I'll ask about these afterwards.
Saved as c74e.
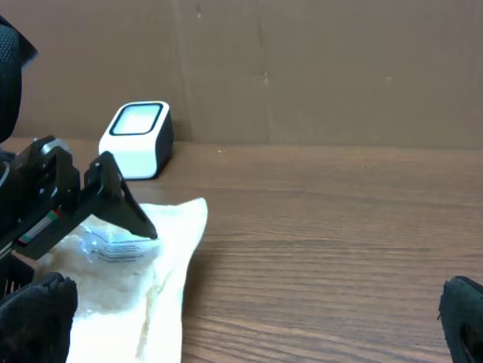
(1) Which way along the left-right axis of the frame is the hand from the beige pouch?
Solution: right
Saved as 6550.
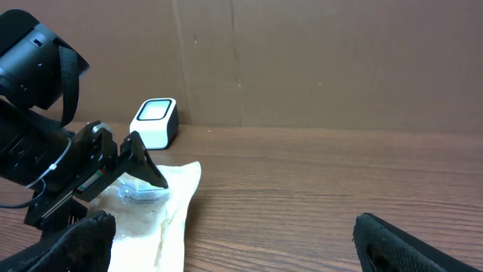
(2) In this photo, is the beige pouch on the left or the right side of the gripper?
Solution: left
